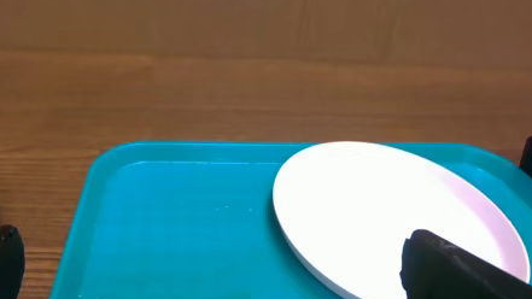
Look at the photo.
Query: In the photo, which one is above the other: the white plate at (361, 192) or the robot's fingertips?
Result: The white plate at (361, 192)
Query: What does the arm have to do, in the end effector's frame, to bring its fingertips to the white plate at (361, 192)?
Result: Right: 13.2 centimeters, down: 15.0 centimeters, forward: 21.2 centimeters
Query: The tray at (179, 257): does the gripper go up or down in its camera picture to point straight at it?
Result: Down
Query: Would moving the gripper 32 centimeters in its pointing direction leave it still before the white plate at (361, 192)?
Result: No
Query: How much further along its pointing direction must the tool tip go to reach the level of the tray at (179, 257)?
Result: Roughly 14.0 centimeters
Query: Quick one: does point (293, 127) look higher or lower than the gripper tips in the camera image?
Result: Higher
